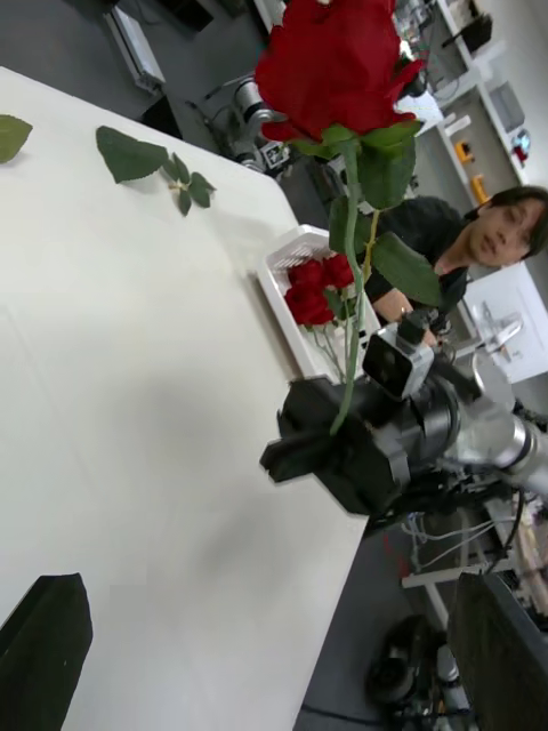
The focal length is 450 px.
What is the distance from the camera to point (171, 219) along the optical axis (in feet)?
2.013

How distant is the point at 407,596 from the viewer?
9.138ft

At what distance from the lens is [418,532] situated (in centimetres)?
328.8

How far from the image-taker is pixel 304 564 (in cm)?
55.7

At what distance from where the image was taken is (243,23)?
510.3cm

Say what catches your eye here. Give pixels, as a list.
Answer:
- bloom [330, 62]

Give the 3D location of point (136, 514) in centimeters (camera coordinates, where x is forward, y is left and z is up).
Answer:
(37.7, 11.4, -12.6)

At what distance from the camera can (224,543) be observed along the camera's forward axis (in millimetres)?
453

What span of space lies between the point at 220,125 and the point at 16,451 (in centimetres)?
241.0

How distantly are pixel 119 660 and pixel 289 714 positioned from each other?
219 millimetres

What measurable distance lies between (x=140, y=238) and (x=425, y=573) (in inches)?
124.21

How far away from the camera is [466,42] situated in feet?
16.227

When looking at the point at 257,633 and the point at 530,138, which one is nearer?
the point at 257,633

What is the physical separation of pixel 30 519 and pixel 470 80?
621.0 centimetres

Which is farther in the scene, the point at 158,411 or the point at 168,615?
the point at 158,411

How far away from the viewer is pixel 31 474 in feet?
1.031

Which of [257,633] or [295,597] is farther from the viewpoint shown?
[295,597]

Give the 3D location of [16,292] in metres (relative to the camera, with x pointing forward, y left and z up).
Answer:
(0.361, 0.207, 0.059)
